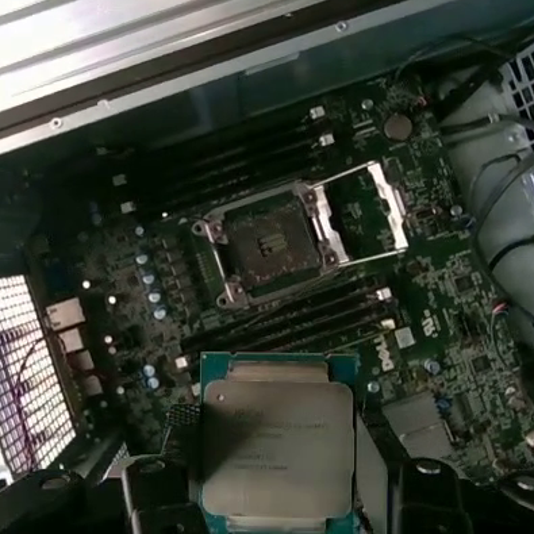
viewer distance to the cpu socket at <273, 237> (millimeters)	389
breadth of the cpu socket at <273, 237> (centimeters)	7.0
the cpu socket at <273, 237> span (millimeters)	135
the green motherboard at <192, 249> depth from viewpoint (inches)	15.4
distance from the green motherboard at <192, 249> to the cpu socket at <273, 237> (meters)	0.059
